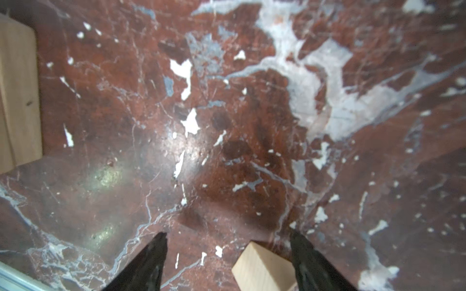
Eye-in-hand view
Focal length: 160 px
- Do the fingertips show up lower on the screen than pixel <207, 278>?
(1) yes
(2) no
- (2)
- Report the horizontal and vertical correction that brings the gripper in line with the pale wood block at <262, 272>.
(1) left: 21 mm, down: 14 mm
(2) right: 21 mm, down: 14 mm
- (2)
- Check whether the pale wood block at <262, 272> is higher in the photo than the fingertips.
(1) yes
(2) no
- (2)
